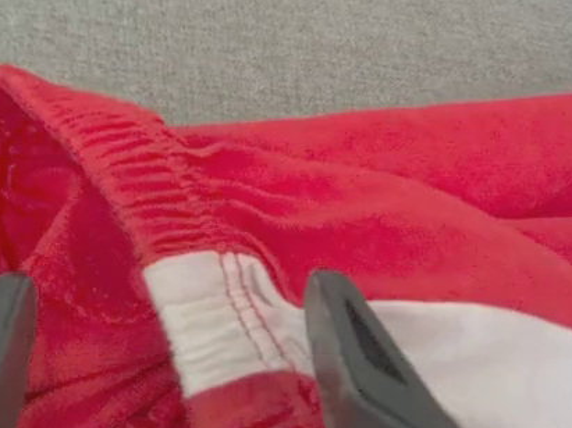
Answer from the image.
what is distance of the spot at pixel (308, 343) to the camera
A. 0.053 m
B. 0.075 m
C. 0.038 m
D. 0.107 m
D.

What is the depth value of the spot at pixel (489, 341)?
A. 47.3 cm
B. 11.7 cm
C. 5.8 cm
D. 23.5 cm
B.

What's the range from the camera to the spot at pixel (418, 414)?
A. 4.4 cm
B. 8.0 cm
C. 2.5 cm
B.

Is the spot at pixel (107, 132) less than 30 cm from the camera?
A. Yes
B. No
A.

